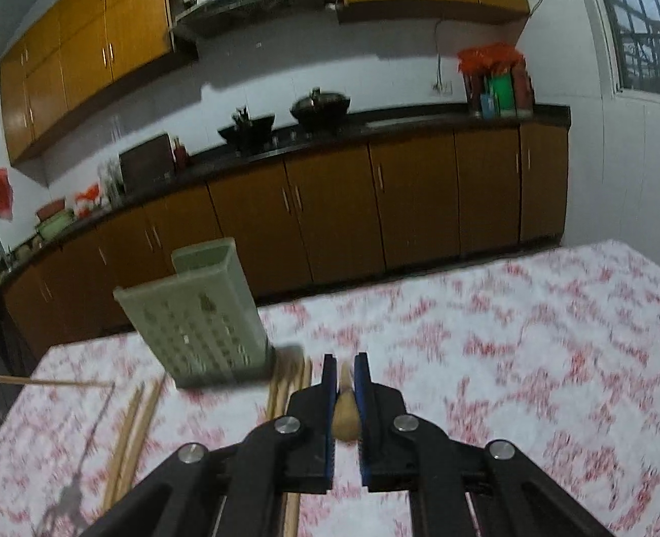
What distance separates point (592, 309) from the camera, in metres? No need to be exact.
0.29 metres
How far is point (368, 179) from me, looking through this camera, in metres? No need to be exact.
1.38 metres
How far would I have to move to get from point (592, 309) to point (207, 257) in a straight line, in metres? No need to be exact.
0.47 metres
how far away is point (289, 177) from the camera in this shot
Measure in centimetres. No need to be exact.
136 centimetres
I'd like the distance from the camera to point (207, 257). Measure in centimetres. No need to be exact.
31 centimetres
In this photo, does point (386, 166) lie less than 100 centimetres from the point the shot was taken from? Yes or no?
No
